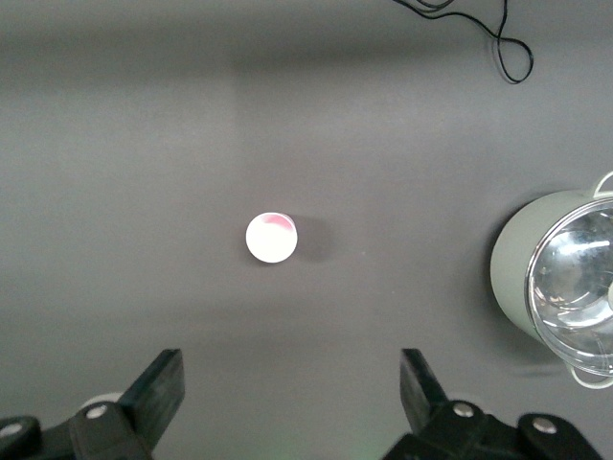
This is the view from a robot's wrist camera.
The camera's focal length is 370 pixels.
Checking: how far is the surface at column 333, row 206 from my camera right now? 628 mm
What's the length of the vector from the surface at column 68, row 228 to the surface at column 95, row 327? 187 mm
If I drew a straight line from the surface at column 333, row 206 to the surface at column 251, row 36, how long would it be? 307 mm
What is the distance between the camera and the surface at column 251, row 36? 599 mm
Depth estimate for the surface at column 374, row 430, please. 676 mm
At what distance from the camera does the surface at column 351, row 103 appear? 604 mm
camera to the surface at column 95, row 327 distance pls 678 mm
